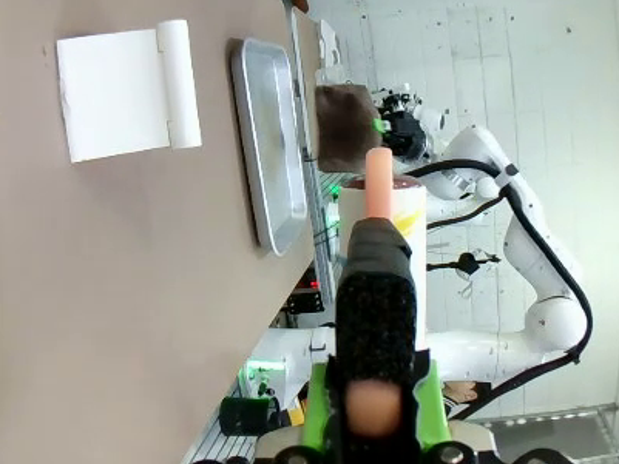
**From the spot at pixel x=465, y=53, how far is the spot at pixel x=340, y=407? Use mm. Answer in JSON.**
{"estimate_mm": 3792}

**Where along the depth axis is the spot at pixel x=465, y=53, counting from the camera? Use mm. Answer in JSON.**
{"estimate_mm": 3546}

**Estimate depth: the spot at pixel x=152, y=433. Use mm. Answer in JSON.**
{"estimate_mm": 519}

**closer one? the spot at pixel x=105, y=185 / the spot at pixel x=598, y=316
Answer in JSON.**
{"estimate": "spot at pixel x=105, y=185"}

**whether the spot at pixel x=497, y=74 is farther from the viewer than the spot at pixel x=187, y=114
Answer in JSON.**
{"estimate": true}

